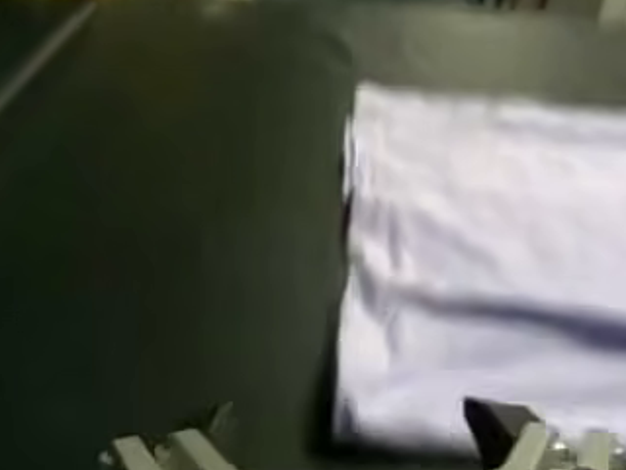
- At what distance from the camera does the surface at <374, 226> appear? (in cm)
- Its depth is about 38.2 cm.
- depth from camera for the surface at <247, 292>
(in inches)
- That's 13.6 in.
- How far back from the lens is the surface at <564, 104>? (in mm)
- Estimated at 509 mm.
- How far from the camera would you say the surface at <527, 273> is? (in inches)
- That's 13.6 in.
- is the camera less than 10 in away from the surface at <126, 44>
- No
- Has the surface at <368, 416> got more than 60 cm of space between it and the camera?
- No
